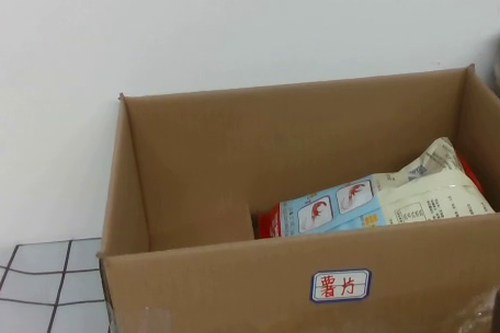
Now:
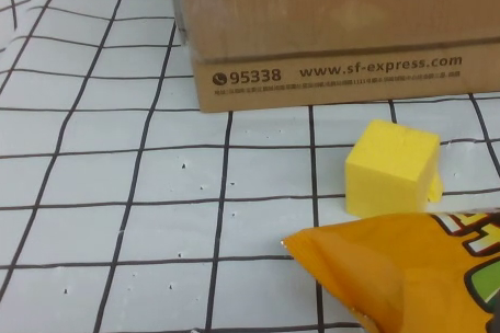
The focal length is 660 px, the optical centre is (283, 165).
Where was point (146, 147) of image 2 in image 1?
out of view
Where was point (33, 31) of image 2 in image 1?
out of view
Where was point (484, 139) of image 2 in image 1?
out of view
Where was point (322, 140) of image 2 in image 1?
out of view
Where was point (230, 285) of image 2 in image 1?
out of view
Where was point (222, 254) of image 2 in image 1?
out of view
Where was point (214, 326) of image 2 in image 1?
out of view
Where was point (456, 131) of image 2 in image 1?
out of view
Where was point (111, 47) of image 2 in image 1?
out of view
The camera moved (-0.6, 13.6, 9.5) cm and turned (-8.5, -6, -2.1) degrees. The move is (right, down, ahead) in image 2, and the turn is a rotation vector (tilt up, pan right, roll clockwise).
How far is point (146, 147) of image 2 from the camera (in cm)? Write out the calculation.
Same point in image 1: out of view, so can't triangulate
Estimated depth: about 38.0 cm
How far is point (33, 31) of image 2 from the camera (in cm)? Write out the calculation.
Same point in image 1: out of view, so can't triangulate
Estimated depth: about 47.8 cm
